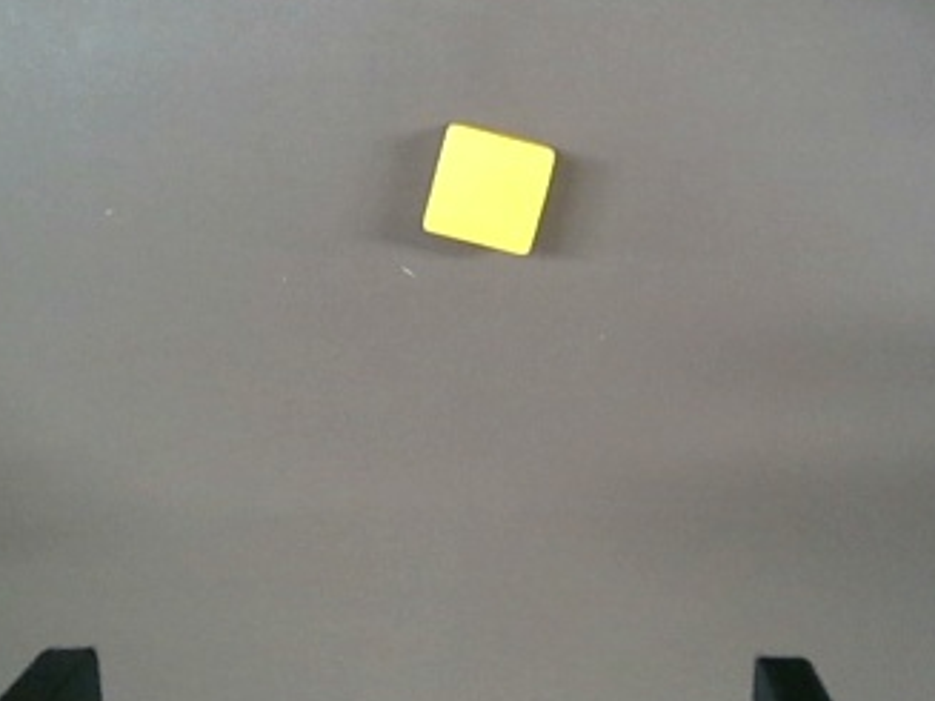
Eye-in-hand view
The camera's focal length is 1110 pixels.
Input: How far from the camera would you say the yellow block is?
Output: around 49.7 centimeters
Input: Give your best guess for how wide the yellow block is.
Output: around 5.1 centimeters
